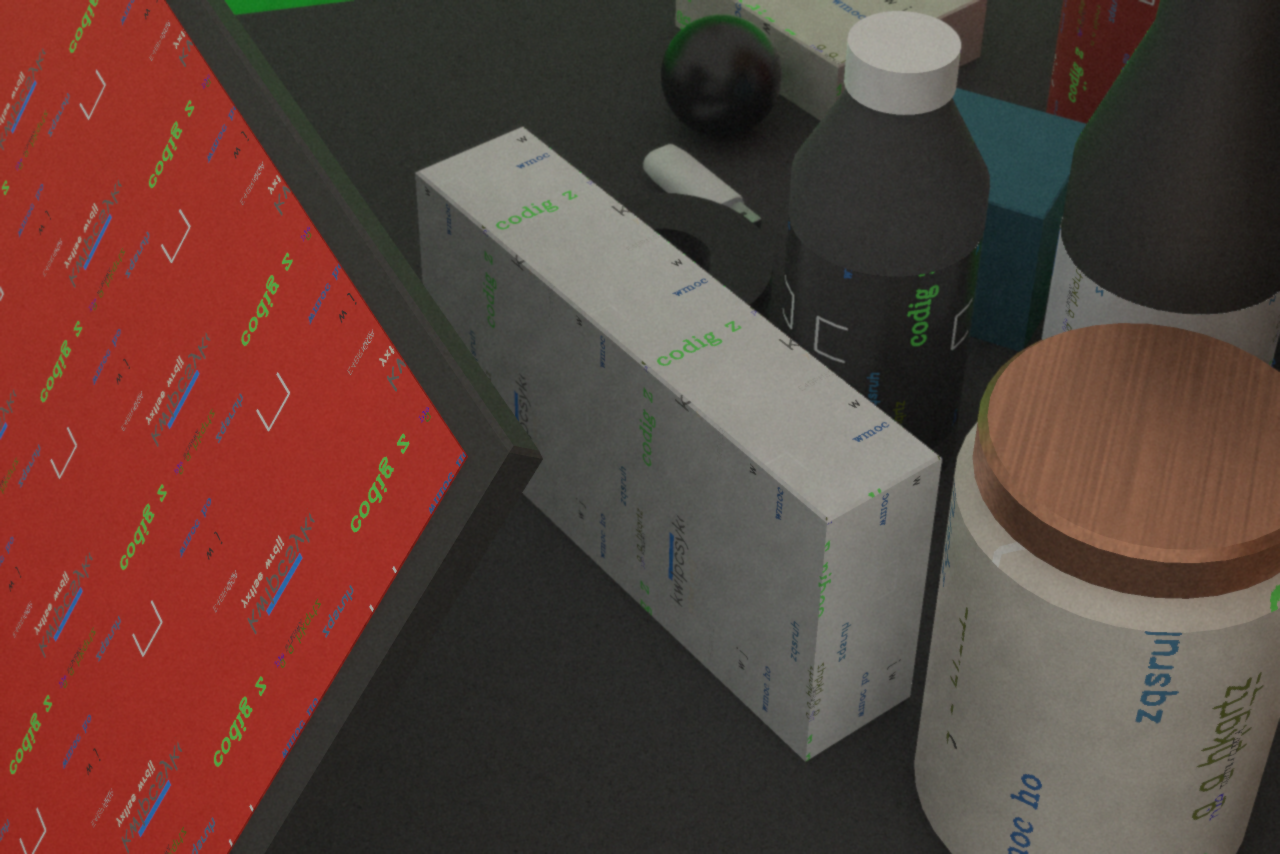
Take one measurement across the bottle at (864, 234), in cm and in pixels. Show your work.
Real size ≈ 5.4 cm
Endpoints: (787, 225), (981, 250)
Size in pixels = √((981 − 787)² + (250 − 225)²) = 196 px
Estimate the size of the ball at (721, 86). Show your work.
Real size ≈ 4.2 cm
Endpoints: (721, 14), (721, 136)
Size in pixels = 136 − 14 = 122 px
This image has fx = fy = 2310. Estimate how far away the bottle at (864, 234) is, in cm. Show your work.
Depth = focal length × real size ÷ size in pixels = 2310 × 5.4 ÷ 196 = 63.6 cm
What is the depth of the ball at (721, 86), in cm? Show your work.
Depth = focal length × real size ÷ size in pixels = 2310 × 4.2 ÷ 122 = 79.5 cm
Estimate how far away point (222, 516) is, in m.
0.48
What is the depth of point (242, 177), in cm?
49.9
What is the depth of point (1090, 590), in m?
0.50
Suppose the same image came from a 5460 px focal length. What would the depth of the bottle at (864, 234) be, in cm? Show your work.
Depth = focal length × real size ÷ size in pixels = 5460 × 5.4 ÷ 196 = 150.4 cm
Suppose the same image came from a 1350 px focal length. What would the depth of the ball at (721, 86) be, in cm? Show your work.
Depth = focal length × real size ÷ size in pixels = 1350 × 4.2 ÷ 122 = 46.5 cm
